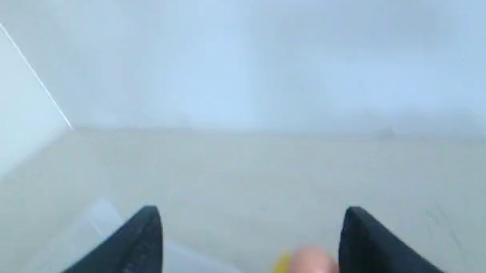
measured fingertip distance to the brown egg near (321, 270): 0.131 meters
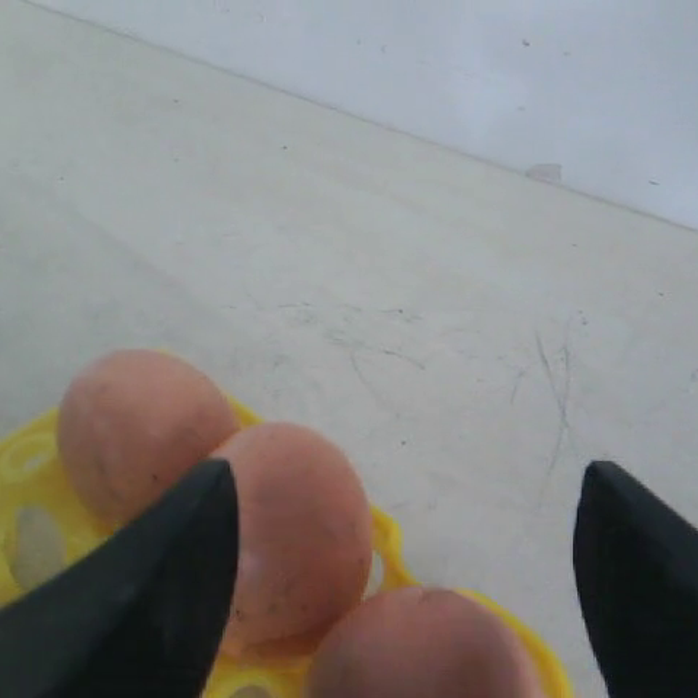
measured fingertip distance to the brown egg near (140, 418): 0.086 meters
